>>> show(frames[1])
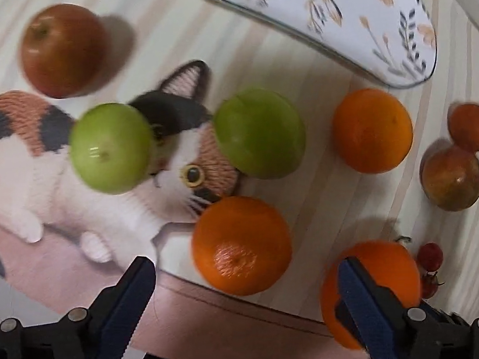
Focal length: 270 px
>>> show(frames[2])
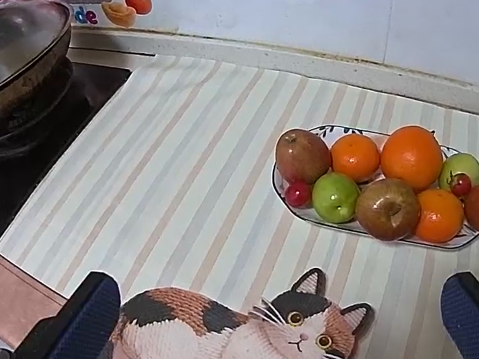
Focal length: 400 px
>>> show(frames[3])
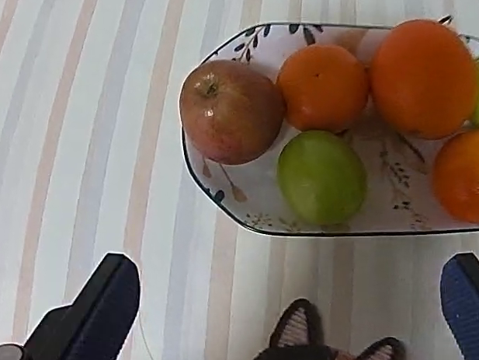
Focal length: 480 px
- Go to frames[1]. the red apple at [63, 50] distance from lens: 11.7cm.
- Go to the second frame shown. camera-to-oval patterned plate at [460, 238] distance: 41.4cm.
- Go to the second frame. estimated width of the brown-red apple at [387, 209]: 6.7cm.
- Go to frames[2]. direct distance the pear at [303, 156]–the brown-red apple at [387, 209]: 11.5cm.
